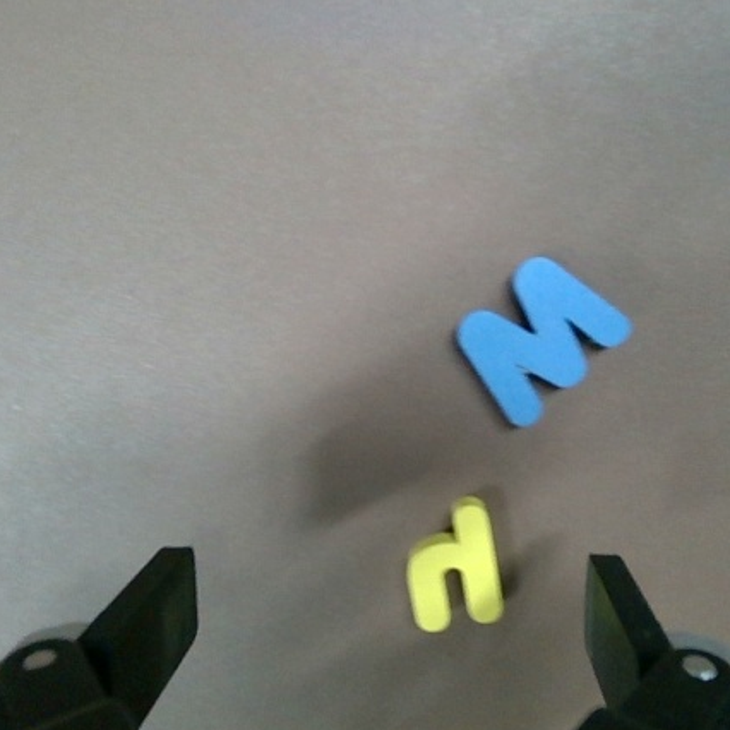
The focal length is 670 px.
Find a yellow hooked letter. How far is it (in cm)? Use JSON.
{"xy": [458, 564], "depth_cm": 17.3}
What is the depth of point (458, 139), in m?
0.17
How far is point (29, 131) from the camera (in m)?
0.16
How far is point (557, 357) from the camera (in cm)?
16.5
